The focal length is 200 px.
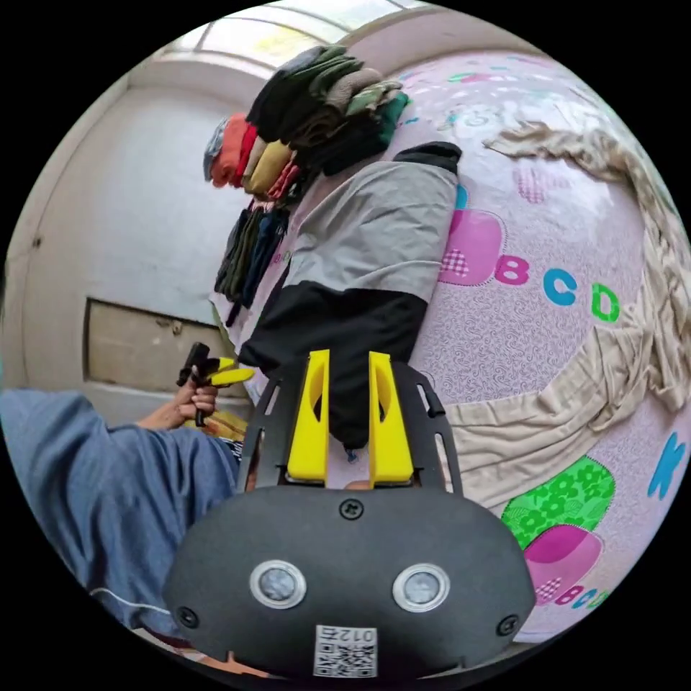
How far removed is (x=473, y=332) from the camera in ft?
0.796

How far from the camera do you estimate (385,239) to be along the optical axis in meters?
0.266

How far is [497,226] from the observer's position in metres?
0.225

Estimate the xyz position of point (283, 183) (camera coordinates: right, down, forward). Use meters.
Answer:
(-0.307, -0.814, 0.748)

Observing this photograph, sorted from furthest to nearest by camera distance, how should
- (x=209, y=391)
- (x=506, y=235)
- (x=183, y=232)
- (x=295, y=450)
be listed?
(x=183, y=232) > (x=209, y=391) > (x=506, y=235) > (x=295, y=450)

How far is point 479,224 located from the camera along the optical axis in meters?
0.246

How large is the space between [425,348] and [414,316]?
0.052 m

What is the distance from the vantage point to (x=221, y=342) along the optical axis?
2.258 m

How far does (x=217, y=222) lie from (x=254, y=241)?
1.763m

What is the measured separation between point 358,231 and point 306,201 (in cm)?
67.7

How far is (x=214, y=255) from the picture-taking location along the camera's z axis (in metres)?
1.932

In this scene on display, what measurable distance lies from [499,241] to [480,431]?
27.2 centimetres

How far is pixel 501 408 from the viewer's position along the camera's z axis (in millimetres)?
197

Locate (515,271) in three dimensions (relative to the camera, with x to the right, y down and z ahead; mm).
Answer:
(234, -110, 206)

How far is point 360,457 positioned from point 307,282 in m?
0.322

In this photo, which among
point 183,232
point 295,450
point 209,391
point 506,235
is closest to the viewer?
point 295,450

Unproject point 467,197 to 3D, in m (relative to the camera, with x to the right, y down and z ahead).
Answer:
(0.221, -0.281, 0.262)

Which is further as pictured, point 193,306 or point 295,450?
point 193,306

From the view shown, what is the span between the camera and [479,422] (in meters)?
0.211

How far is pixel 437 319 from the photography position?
28.2 cm

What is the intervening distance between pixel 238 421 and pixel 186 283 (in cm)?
185.3

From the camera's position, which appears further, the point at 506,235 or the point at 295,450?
the point at 506,235

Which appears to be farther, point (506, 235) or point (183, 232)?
point (183, 232)
